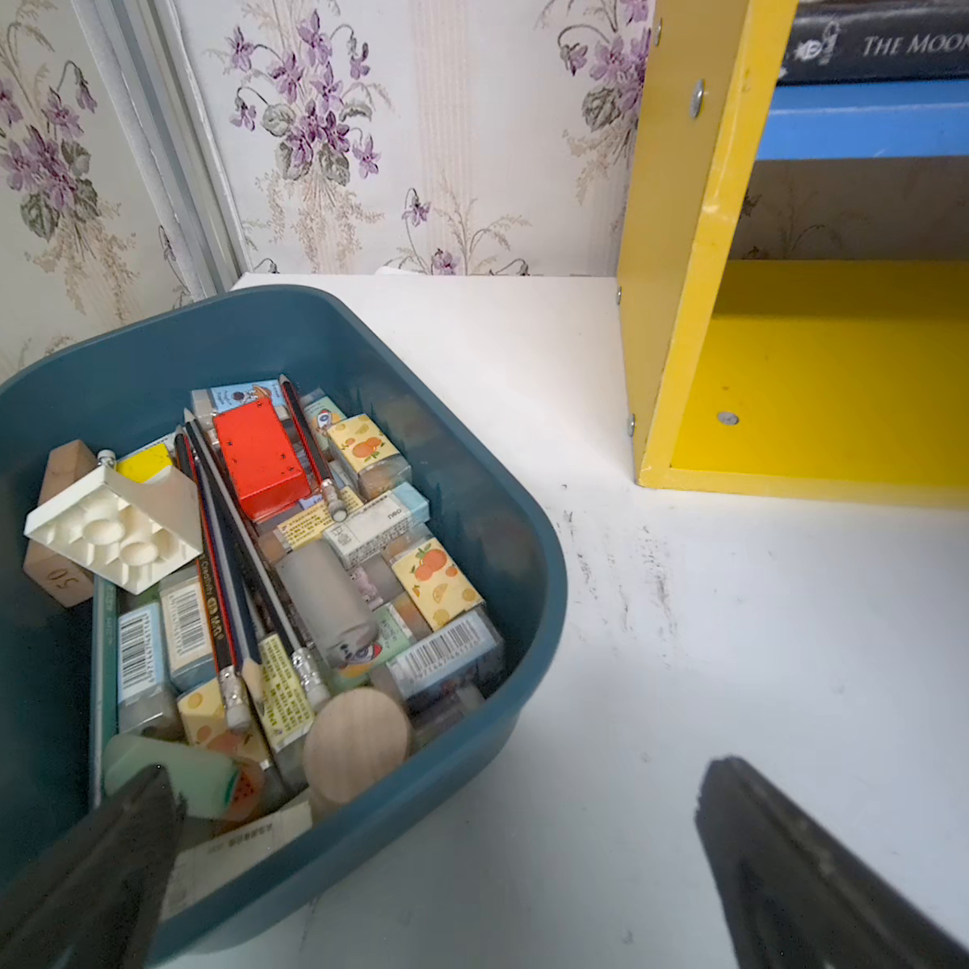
The dark book at pixel x=854, y=38: how far above or below the gripper axis, as the wrist camera sees it? Roughly is fine. Tell me briefly. About 123 millimeters up.
What lateral offset do the fingertips have to make up to be aligned with the dark book at pixel x=854, y=38? Roughly is fine. Tell me briefly. Something like 117 millimeters right.
How far from the camera would you say the dark book at pixel x=854, y=38 is? Roughly is fine. Tell me briefly. The camera is 154 millimeters from the dark book at pixel x=854, y=38.
